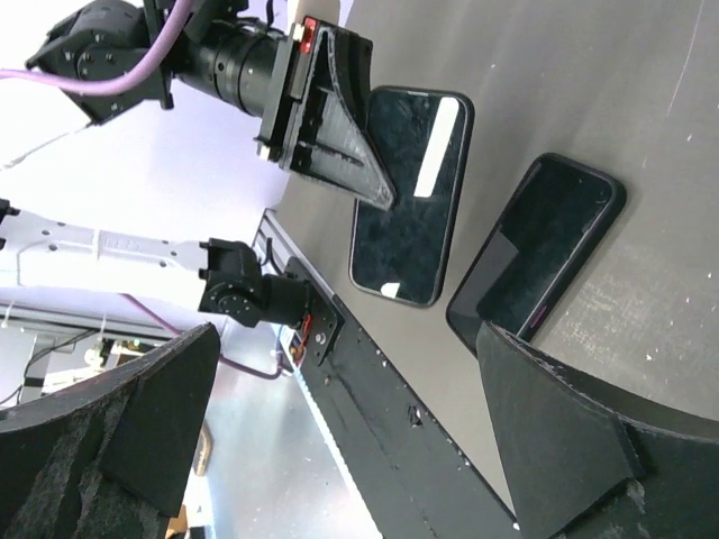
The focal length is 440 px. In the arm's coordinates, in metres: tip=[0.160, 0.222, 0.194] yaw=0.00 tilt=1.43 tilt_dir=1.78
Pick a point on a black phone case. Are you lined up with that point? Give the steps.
Black phone case: at (461, 98)
Where the gripper would land if it went straight down: (625, 390)
Offset right in the image ≈ -0.006 m
Offset up in the image ≈ 0.168 m
Image right, in the arm's axes = (cos(yaw), sin(yaw)) = (cos(0.00), sin(0.00)) = (1.000, 0.000)
Image up, in the arm's axes = (-sin(yaw), cos(yaw)) = (0.000, 1.000)
Move = offset right * image right + offset up * image up = -0.006 * (1.000, 0.000) + 0.168 * (0.000, 1.000) = (-0.006, 0.168) m
Target = tip + move = (0.160, 0.222) + (-0.006, 0.168) = (0.154, 0.390) m
Length of the move = sqrt((-0.006)^2 + 0.168^2) = 0.168 m
Lined up (within 0.02 m)? 0.168 >= 0.02, so no
